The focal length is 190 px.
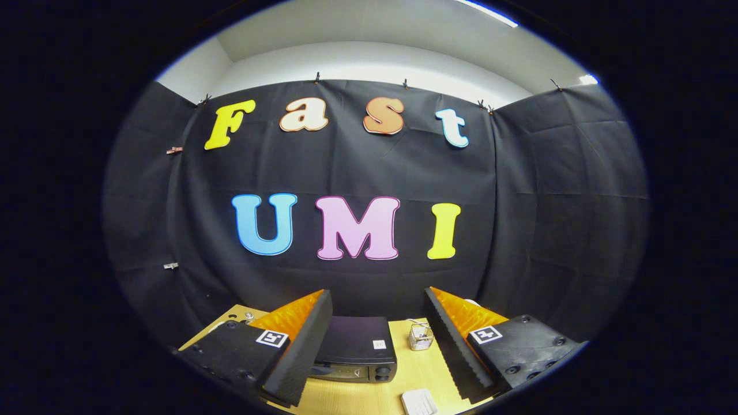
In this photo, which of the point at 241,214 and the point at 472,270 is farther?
the point at 472,270

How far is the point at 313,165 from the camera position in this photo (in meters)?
0.809

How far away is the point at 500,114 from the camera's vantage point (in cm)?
82.4

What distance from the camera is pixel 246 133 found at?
74.0cm

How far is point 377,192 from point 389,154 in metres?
0.221

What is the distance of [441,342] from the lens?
3.30 inches

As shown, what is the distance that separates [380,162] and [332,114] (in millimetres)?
379

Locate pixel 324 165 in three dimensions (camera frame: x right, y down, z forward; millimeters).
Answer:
(-230, -263, 815)

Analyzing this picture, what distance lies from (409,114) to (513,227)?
34.95 inches

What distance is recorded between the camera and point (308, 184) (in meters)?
0.808

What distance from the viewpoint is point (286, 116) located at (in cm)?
77.5

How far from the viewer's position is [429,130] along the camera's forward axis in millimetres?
883

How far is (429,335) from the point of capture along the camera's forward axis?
1.719 ft

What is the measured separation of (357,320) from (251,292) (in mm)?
667

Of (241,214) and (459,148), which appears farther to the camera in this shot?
(459,148)

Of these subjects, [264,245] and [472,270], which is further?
[472,270]

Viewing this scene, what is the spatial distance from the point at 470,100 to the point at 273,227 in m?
1.527

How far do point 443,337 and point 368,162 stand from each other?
834mm

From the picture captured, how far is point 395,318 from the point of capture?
842 millimetres

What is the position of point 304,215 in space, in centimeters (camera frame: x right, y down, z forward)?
(-31.7, 0.0, 80.9)

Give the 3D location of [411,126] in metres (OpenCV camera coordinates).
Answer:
(0.193, -0.529, 0.869)
